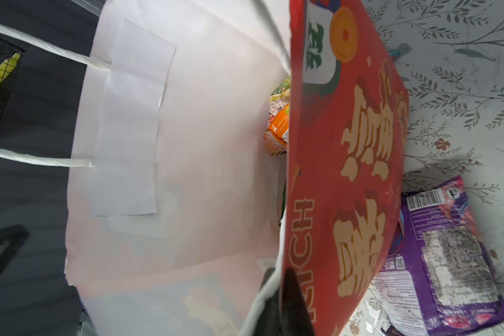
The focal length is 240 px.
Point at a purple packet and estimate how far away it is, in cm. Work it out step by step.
Location: (443, 302)
Opposite edges: (376, 285), (484, 246)
Size in pixels = sqrt((484 - 376)^2 + (285 - 246)^2) = 115 px
Real size: about 11.2 cm
Depth = focal length * real size / size in pixels = 240 * 11.2 / 115 = 23.4 cm
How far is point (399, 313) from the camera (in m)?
0.248
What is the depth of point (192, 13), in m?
0.161
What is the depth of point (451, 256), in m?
0.230
